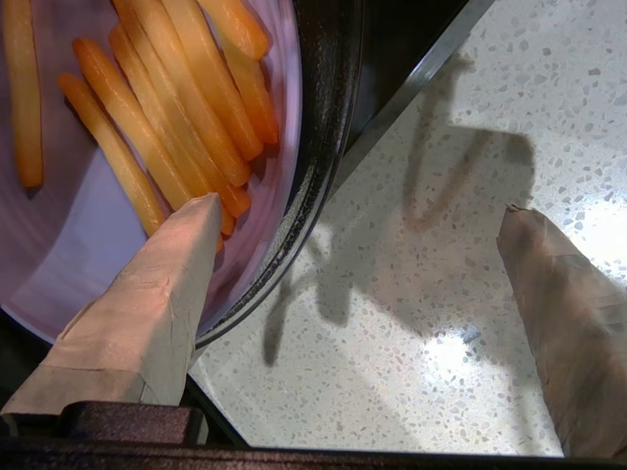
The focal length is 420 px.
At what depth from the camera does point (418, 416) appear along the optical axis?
21.8 centimetres

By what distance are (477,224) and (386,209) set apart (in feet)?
0.135

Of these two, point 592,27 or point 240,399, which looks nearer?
point 592,27

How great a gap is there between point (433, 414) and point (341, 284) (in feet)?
0.271

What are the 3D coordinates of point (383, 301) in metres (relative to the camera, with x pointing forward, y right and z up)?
(0.210, 0.035, -0.033)

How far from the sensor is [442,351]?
0.204 m

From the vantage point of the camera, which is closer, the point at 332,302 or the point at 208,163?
the point at 208,163

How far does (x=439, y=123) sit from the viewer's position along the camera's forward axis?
0.595 ft

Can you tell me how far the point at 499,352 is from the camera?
0.636 ft

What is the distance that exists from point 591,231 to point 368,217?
0.310ft

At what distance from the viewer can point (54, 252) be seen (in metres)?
0.202

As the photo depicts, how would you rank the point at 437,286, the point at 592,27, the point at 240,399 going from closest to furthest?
the point at 592,27 < the point at 437,286 < the point at 240,399

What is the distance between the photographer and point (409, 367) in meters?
0.213

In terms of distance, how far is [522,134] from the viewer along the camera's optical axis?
0.170 metres

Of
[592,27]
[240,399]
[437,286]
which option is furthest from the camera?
[240,399]

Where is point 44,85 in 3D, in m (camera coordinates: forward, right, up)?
(0.183, -0.116, 0.065)

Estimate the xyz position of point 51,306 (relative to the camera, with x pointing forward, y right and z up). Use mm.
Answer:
(189, -117, -32)

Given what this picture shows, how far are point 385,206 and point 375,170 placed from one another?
18 mm

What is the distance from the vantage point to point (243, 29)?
0.139 meters

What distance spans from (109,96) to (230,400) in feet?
0.612

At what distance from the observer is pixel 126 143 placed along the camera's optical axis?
0.177m

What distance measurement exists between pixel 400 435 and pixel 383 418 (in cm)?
1.3

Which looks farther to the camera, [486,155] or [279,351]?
[279,351]
